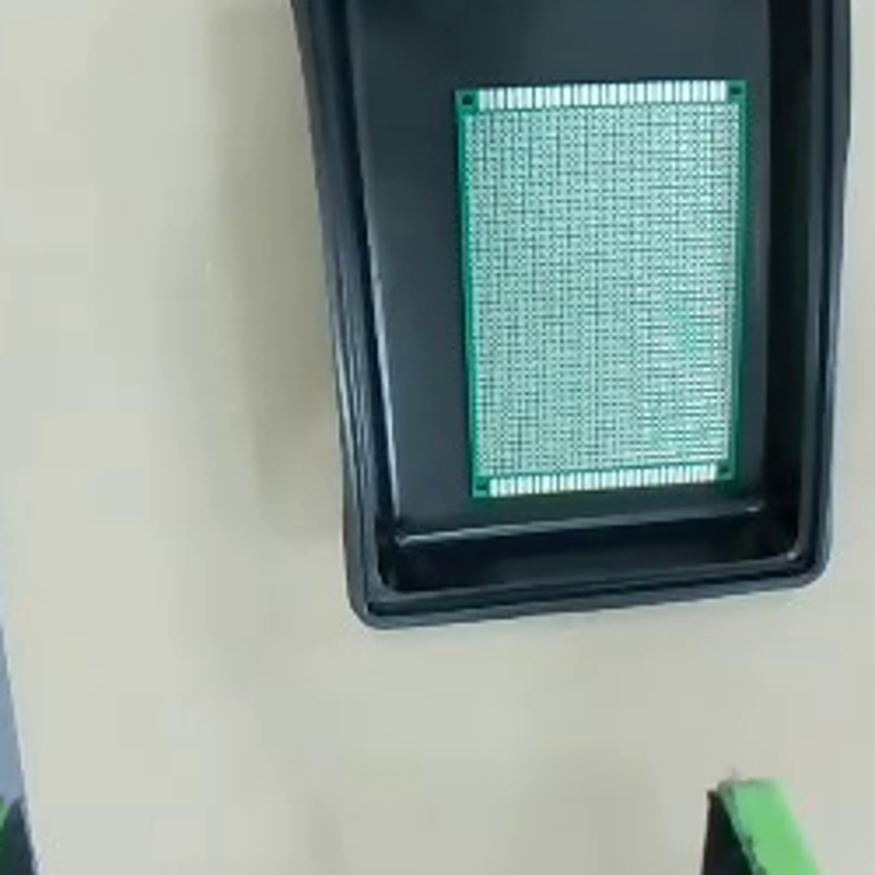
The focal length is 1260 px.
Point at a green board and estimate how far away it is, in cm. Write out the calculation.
Pixel: (603, 194)
Edge pixels: (463, 293), (743, 282)
Apparent size = √((743 − 463)² + (293 − 282)²) = 280 px
Physical size ≈ 8.1 cm
Distance from the camera = focal length × physical size ÷ apparent size = 1260 × 8.1 ÷ 280 = 36.5 cm
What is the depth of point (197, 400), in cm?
36.5
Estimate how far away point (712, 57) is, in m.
0.322
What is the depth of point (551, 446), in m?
0.368
